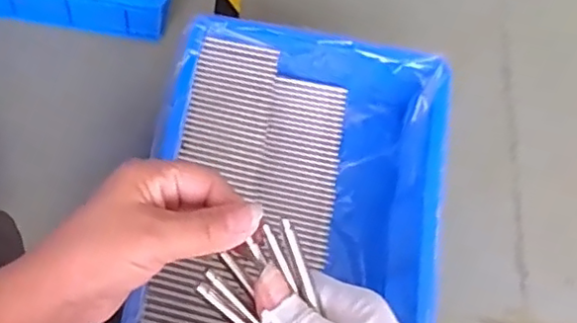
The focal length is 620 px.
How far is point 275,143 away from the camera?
2.522 ft

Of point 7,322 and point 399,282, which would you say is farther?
point 399,282

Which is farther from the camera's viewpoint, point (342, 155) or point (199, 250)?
point (342, 155)

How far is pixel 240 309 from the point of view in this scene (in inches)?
12.79

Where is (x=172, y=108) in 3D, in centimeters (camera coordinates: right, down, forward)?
(-13.4, -6.2, 70.4)

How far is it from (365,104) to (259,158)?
178 millimetres

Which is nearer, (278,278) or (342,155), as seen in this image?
(278,278)

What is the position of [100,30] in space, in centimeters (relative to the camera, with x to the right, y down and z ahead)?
(-29.2, -20.7, 93.1)

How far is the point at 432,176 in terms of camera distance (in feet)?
2.376

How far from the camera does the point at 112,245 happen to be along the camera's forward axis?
0.988 ft

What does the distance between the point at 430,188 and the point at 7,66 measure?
0.652 metres

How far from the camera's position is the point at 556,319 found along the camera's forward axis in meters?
0.910

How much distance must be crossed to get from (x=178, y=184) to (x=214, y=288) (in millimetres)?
58

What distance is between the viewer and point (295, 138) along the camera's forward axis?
78.1cm

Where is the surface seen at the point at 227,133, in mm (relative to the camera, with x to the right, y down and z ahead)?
(-75, -33, 736)

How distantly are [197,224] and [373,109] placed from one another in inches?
22.24

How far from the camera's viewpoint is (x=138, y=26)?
92.4cm

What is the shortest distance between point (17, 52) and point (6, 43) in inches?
0.89

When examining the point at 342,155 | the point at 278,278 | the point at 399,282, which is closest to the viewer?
the point at 278,278

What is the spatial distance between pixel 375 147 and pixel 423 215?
14.7 centimetres

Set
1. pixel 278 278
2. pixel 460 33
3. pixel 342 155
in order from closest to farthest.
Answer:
1. pixel 278 278
2. pixel 342 155
3. pixel 460 33

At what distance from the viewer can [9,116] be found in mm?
943

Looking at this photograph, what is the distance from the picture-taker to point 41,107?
3.167ft
